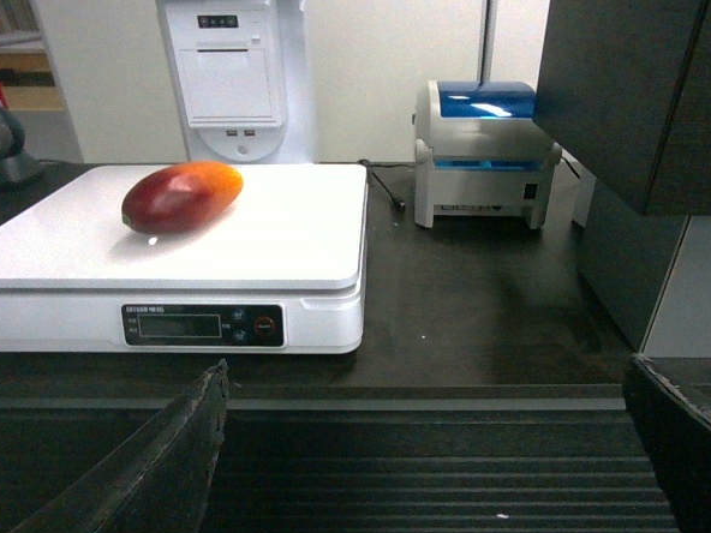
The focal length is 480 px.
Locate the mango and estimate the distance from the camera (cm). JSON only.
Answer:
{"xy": [181, 196], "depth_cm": 42.7}

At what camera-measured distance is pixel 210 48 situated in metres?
0.598

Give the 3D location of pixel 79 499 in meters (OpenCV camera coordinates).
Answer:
(-0.038, 0.032, 0.068)

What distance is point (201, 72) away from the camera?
61.3 centimetres

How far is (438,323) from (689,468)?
0.400 meters

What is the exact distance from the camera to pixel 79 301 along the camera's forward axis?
394 millimetres

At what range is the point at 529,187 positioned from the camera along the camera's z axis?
2.025ft

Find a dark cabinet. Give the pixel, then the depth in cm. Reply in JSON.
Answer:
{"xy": [631, 91], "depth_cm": 31.4}

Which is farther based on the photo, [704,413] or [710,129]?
[710,129]

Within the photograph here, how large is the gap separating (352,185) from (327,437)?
0.929 ft

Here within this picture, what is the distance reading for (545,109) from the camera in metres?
0.534

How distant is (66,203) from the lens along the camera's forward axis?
1.738ft

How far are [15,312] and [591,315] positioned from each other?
520 mm

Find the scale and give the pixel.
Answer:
[294,229]

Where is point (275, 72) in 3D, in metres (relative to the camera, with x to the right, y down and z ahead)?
(-0.101, -0.246, 0.616)

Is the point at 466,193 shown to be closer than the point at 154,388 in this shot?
No

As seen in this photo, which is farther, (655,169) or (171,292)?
(171,292)

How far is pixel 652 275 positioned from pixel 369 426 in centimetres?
26.8

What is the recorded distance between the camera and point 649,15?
11.62 inches

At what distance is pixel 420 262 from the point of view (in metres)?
0.586
